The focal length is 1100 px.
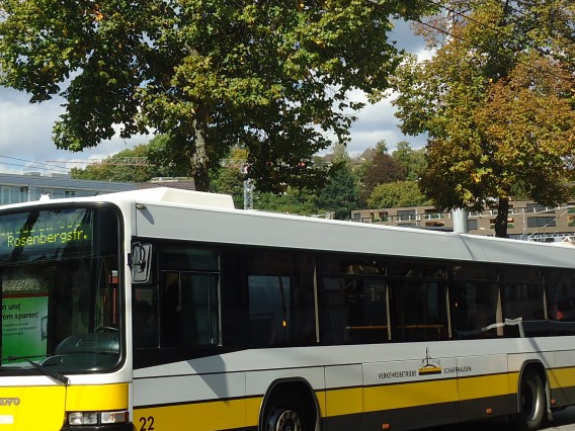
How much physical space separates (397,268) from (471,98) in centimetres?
1196

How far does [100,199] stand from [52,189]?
69.5m

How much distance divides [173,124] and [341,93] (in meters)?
3.36

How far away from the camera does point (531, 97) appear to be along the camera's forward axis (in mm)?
25001

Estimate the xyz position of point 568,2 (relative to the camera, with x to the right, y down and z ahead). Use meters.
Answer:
(7.50, -5.68, 28.77)

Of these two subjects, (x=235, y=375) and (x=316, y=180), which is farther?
(x=316, y=180)

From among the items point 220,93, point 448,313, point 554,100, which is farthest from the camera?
point 554,100

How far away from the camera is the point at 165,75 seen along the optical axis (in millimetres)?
20999

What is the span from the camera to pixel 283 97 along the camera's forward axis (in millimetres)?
20319

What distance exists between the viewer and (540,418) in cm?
1741

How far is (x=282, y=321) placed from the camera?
41.2 ft

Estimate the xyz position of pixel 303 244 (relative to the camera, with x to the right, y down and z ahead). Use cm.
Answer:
(19, 34, 1302)

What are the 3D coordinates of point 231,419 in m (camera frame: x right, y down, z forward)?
(-0.58, 2.10, 11.63)

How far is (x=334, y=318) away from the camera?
1333cm

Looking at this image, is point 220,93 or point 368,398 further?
point 220,93

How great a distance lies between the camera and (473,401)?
15778 millimetres

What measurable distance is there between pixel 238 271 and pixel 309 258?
1.35 meters

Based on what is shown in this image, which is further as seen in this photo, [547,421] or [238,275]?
[547,421]

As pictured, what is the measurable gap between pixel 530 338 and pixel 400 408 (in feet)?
13.0

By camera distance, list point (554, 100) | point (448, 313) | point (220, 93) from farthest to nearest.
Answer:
1. point (554, 100)
2. point (220, 93)
3. point (448, 313)

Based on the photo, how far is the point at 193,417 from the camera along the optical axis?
36.7ft

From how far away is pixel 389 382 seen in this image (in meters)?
14.1

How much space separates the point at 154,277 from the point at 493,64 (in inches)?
696
